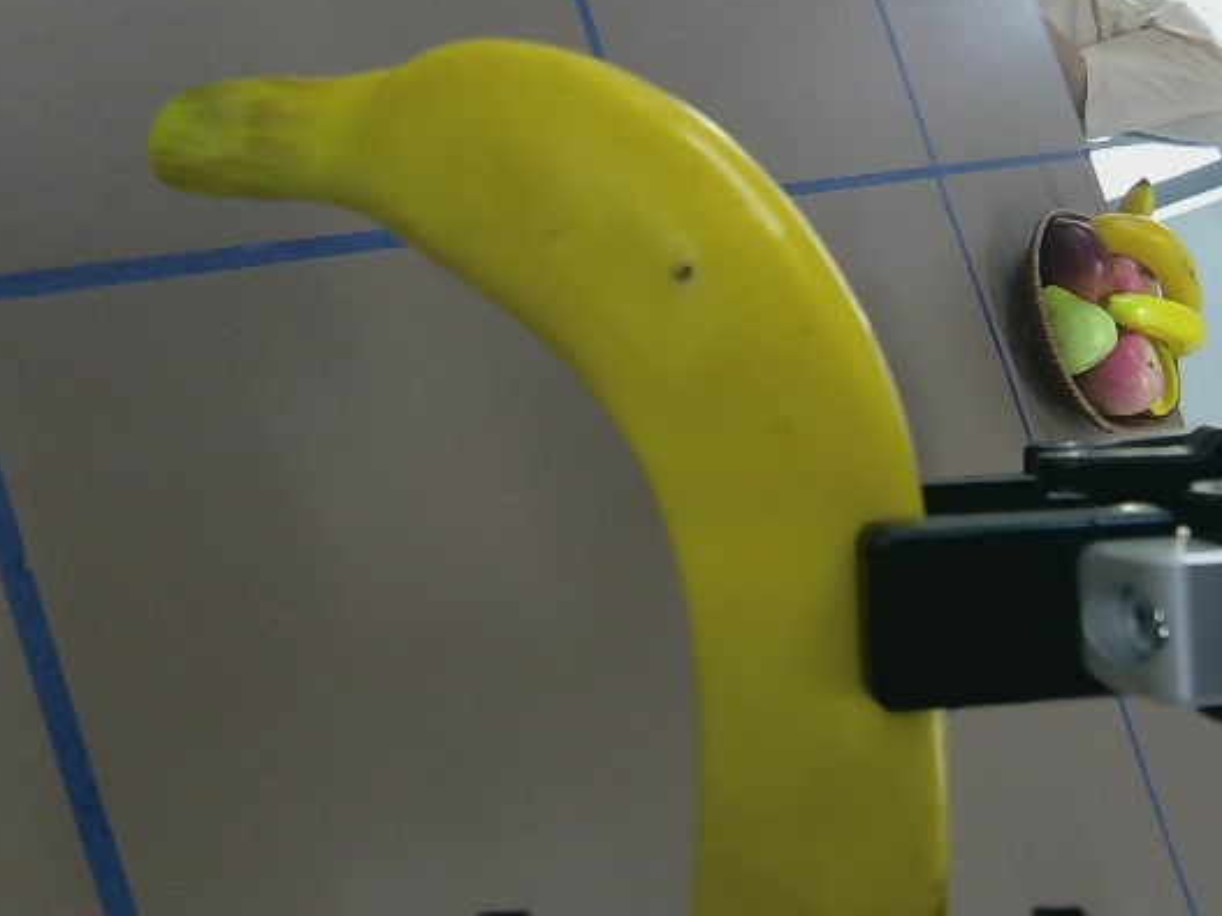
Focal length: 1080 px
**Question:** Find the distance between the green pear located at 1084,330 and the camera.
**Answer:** 0.989 meters.

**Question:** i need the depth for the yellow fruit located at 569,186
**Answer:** 0.133 meters.

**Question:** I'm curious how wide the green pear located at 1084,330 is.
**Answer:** 0.052 meters.

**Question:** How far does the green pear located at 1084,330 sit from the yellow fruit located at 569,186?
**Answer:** 0.930 meters.

